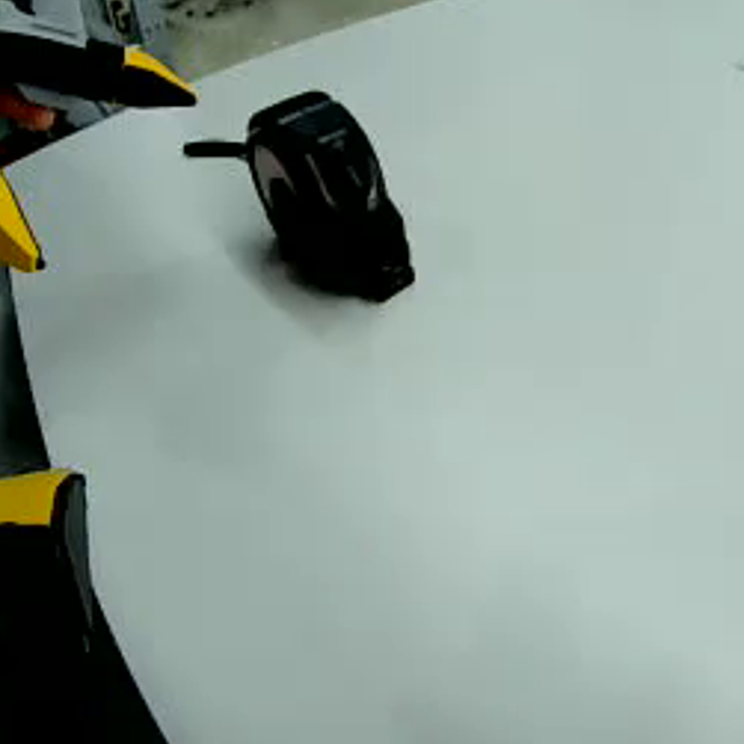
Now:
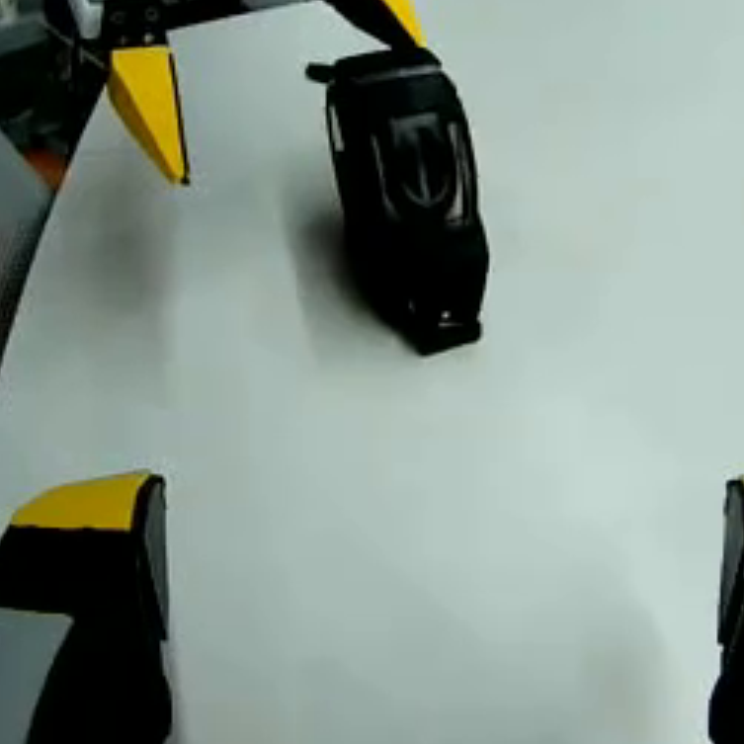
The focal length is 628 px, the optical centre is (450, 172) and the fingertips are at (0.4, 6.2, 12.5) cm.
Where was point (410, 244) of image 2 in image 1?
[351, 224]
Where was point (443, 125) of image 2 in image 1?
[352, 135]
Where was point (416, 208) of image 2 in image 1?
[352, 195]
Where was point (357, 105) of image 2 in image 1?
[284, 140]
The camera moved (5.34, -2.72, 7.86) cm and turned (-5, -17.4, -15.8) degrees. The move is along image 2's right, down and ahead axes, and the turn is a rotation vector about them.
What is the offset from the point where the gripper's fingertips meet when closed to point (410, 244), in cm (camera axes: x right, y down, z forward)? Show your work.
In image 1: (351, 224)
Lens distortion: small
Corrected for the turn = (351, 224) rotated by (5, 17.4, 15.8) degrees = (538, 167)
Shift in x = 538 - 410 = 128 px
Pixels from centre = 538 - 450 = 88 px
Depth = (focal length · move right - pixels from centre · move ahead) / shift = (628 · 5.34 - 88 · 7.86) / 128 = (3353.52 - 691.68) / 128 = 2661.84 / 128 = 20.8 cm
Right of the camera = (x - centre x) · depth / focal length = (410 - 450) · 20.8 / 628 = -1.3 cm
Down from the camera = (y - centre y) · depth / focal length = (244 - 172) · 20.8 / 628 = 2.4 cm
Offset = (right, down, depth) - fingertips = (-1.3, 2.4, 20.8) - (0.4, 6.2, 12.5) = (-1.7, -3.8, 8.3) cm
Between the fingers? no
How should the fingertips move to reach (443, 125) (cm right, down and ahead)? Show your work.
In image 1: (352, 135)
Lens distortion: small
Corrected for the turn = (352, 135) rotated by (5, 17.4, 15.8) degrees = (564, 81)
Shift in x = 564 - 443 = 121 px
Pixels from centre = 564 - 450 = 114 px
Depth = (focal length · move right - pixels from centre · move ahead) / shift = (628 · 5.34 - 114 · 7.86) / 121 = (3353.52 - 896.04) / 121 = 2457.48 / 121 = 20.3 cm
Right of the camera = (x - centre x) · depth / focal length = (443 - 450) · 20.3 / 628 = -0.2 cm
Down from the camera = (y - centre y) · depth / focal length = (125 - 172) · 20.3 / 628 = -1.5 cm
Offset = (right, down, depth) - fingertips = (-0.2, -1.5, 20.3) - (0.4, 6.2, 12.5) = (-0.6, -7.7, 7.8) cm
Between the fingers? no
